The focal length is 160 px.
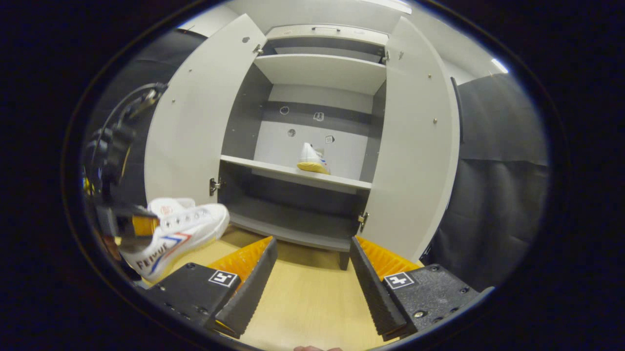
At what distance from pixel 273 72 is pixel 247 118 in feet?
0.880

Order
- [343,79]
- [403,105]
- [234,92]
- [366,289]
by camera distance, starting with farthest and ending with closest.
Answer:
1. [343,79]
2. [234,92]
3. [403,105]
4. [366,289]

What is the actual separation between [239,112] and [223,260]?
0.549 m

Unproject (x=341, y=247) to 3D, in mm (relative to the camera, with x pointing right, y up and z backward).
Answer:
(73, -203, -370)

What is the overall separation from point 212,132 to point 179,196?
220 mm

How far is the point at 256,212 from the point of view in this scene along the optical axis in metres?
0.494

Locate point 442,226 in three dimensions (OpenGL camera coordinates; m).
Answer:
(0.943, -0.393, -0.802)

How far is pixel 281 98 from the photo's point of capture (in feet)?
2.117

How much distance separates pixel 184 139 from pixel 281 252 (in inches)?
18.72

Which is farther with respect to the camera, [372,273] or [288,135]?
[288,135]

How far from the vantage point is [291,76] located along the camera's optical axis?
1.802 ft

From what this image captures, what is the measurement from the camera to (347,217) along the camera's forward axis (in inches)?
23.14

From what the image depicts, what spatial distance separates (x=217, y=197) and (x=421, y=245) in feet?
1.746

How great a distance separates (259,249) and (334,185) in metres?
0.521

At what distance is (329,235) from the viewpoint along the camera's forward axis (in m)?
0.427

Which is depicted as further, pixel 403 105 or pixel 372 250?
pixel 403 105

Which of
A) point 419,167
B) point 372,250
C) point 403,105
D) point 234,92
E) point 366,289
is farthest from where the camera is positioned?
point 234,92

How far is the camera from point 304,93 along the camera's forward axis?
631 millimetres

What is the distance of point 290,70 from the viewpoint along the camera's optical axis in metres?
0.498

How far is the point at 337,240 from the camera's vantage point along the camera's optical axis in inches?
15.81

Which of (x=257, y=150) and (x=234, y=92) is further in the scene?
(x=257, y=150)

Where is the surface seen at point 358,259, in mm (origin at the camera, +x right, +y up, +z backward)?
(37, -75, -110)

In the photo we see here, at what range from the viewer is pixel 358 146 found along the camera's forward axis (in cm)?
63.3
